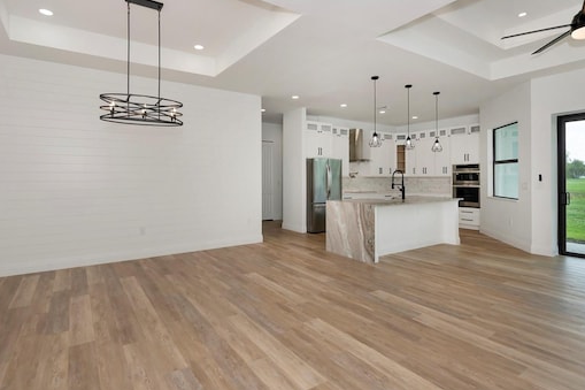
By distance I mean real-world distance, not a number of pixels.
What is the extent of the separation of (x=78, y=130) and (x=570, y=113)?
25.8 feet

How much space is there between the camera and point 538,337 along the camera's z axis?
263 cm

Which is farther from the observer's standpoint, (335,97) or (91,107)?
(335,97)

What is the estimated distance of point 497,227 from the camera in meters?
6.76

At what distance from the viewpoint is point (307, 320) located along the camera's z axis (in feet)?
9.37

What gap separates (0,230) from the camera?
3896 mm

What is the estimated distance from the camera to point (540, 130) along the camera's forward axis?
5.39 m

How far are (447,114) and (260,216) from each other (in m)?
5.70

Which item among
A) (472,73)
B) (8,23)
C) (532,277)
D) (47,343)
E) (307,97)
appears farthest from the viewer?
(307,97)

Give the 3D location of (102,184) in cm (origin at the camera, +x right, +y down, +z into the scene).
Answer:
(-302, -17, 459)

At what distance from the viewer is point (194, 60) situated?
471 centimetres

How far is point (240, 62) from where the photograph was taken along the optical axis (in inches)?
167

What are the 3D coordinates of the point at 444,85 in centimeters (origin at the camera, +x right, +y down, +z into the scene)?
(273, -200, 557)

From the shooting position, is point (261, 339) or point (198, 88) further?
point (198, 88)

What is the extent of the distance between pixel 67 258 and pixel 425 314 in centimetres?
482

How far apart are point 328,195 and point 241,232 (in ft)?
8.02

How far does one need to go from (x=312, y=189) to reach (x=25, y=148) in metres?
5.33

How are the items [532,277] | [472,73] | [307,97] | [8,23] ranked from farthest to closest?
[307,97] > [472,73] > [532,277] > [8,23]

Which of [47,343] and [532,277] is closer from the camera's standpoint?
[47,343]

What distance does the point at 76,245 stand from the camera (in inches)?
174

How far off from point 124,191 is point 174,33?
2569 mm

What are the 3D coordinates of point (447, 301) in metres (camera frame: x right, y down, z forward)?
(1.62, 1.12, 3.34)

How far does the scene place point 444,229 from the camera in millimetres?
6317
